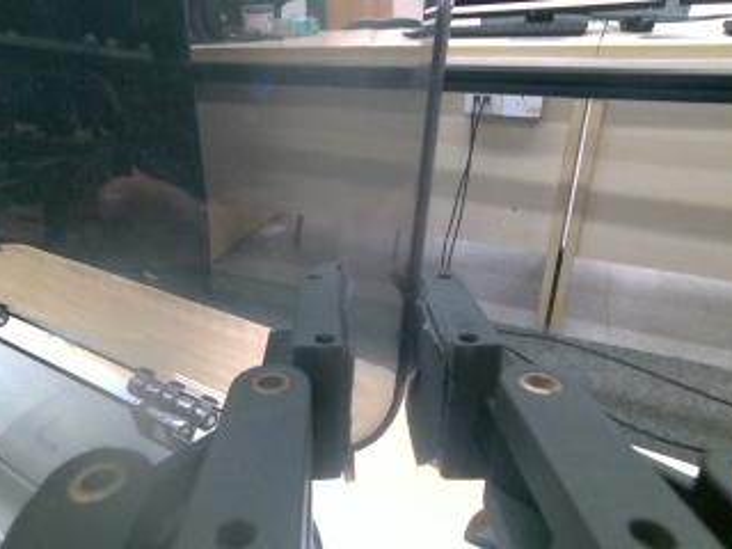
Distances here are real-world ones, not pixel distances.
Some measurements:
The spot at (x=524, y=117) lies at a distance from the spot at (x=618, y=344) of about 26 inches.
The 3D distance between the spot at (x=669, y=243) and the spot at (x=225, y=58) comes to 51 inches.
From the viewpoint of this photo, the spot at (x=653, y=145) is 43 inches away.
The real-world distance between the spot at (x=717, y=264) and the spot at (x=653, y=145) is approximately 13 inches.
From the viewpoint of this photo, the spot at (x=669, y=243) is 47 inches away.
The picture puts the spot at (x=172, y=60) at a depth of 5 inches.
